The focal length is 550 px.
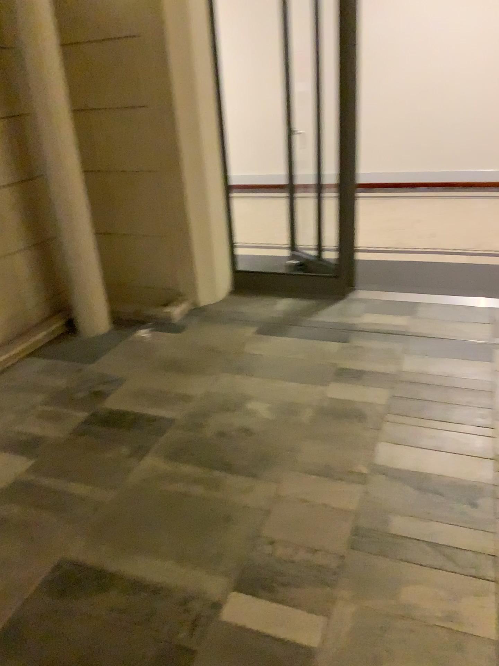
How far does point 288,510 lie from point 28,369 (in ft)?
6.19

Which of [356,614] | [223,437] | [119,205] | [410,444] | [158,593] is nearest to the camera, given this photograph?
[356,614]

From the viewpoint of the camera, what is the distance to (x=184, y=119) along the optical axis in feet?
11.2

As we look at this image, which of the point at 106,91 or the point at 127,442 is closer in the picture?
the point at 127,442

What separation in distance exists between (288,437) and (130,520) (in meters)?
0.76

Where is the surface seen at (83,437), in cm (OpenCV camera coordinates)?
(-75, 50, 250)

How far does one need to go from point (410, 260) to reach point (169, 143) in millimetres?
2161

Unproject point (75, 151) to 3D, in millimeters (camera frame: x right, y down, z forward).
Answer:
(-1152, -1163, 3684)

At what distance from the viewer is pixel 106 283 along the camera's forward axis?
161 inches

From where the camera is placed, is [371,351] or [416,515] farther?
[371,351]

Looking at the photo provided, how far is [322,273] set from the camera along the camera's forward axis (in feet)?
13.2

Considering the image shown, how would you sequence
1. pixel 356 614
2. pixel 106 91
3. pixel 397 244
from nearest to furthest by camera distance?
pixel 356 614 → pixel 106 91 → pixel 397 244

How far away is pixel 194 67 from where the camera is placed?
11.0 feet

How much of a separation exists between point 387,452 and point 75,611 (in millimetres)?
1276

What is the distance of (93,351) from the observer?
11.0ft

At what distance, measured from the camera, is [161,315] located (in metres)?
3.69

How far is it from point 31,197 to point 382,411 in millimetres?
2643

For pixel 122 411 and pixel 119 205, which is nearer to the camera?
pixel 122 411

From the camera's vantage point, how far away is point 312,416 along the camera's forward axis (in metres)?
2.53

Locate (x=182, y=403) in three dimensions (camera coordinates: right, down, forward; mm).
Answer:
(-325, 379, 2705)

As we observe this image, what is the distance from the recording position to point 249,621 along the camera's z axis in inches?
62.3

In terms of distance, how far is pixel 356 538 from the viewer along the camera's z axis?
6.02ft

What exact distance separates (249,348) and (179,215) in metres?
1.07
